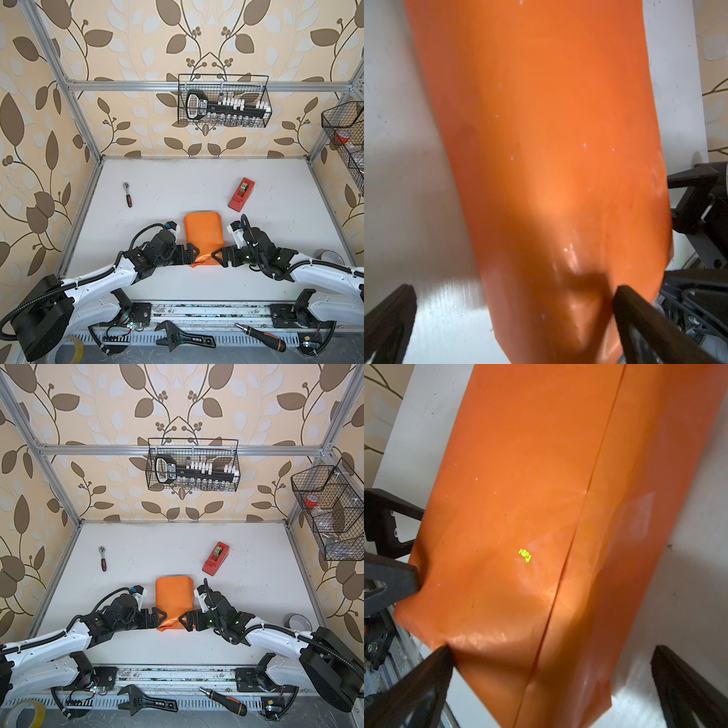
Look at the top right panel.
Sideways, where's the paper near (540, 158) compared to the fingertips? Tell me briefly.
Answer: Should be 1.0 cm to the right.
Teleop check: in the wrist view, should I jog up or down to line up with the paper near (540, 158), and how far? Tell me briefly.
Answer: I'd say 6.1 cm up.
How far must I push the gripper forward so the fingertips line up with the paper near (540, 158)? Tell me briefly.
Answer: Roughly 1.1 cm.
